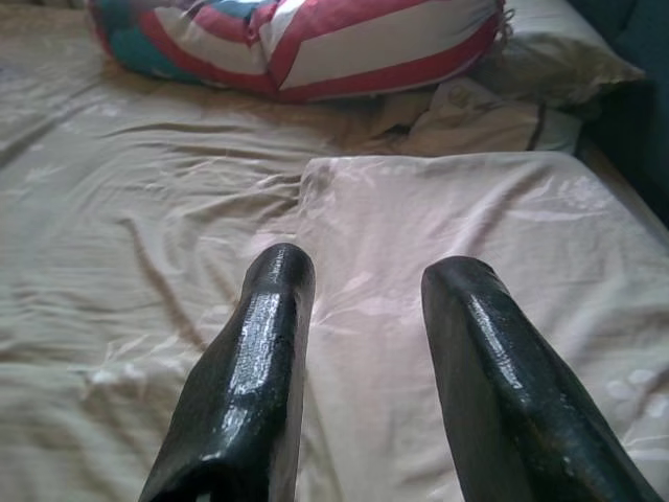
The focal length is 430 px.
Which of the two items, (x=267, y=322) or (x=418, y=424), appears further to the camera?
(x=418, y=424)

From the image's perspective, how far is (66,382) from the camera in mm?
413

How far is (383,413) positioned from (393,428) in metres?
0.013

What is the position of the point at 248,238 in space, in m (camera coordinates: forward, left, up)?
(0.591, 0.126, 0.018)

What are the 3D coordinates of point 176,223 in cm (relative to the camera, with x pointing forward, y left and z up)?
(59.8, 23.1, 4.1)

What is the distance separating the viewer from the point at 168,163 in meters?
0.708

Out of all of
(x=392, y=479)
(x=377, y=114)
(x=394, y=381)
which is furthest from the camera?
(x=377, y=114)

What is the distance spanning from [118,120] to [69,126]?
8.7 centimetres

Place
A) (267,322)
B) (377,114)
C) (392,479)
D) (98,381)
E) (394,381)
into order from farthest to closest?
(377,114) → (98,381) → (394,381) → (392,479) → (267,322)

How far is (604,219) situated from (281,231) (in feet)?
1.321

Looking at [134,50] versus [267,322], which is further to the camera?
[134,50]

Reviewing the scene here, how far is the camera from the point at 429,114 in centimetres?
75.4

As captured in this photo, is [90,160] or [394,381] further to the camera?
[90,160]

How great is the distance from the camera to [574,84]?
0.735 metres

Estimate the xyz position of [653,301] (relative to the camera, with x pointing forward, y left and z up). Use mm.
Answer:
(367, -278, -44)

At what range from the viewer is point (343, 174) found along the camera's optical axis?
55.4 centimetres

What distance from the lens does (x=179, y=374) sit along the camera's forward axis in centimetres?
41.3

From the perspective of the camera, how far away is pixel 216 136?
2.537ft

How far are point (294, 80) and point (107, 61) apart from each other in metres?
0.519

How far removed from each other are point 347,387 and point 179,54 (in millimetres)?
811

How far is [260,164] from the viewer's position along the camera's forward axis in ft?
2.355

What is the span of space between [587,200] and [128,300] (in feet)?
1.804

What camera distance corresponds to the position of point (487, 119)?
74.6 cm
